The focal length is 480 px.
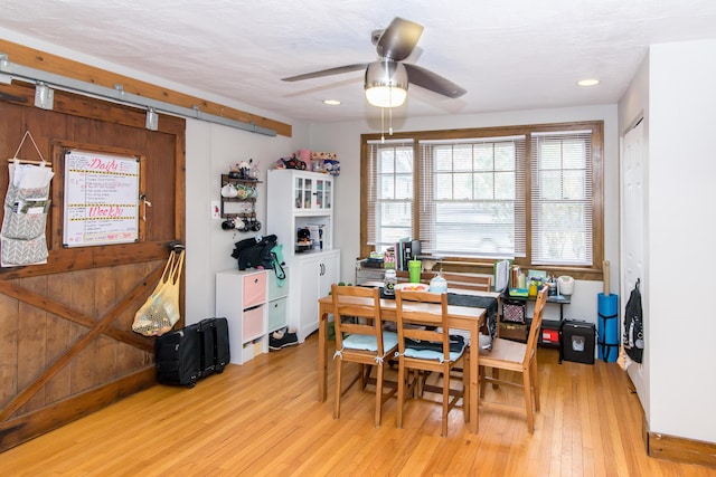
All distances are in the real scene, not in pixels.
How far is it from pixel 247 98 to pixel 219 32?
175 centimetres

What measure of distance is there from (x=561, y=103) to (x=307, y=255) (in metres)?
3.04

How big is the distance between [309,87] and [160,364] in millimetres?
2654

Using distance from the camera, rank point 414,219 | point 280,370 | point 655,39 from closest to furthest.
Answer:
point 655,39
point 280,370
point 414,219

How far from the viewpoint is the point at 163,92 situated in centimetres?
395

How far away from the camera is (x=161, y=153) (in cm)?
396

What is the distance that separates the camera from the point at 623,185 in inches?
177

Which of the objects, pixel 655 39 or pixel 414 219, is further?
pixel 414 219

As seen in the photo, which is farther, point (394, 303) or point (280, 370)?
point (280, 370)

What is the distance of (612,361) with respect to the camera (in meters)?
4.62

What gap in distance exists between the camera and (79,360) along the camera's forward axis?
3373 millimetres

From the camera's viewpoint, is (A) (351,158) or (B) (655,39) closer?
(B) (655,39)

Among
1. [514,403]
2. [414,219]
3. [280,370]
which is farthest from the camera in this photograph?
[414,219]

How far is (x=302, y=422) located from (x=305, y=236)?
2.56 m

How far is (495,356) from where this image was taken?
3281mm

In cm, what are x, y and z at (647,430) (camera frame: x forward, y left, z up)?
(298, -180, -120)

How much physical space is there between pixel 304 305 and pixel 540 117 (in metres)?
3.24

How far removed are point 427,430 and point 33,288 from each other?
2724 mm

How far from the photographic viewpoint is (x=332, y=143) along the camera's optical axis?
19.9 feet

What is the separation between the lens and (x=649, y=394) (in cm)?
299

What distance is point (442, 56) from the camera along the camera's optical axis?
3328 millimetres

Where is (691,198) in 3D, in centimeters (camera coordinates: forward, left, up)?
(285, -199, 24)

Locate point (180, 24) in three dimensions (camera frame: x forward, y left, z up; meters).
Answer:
(2.78, 1.03, 1.24)
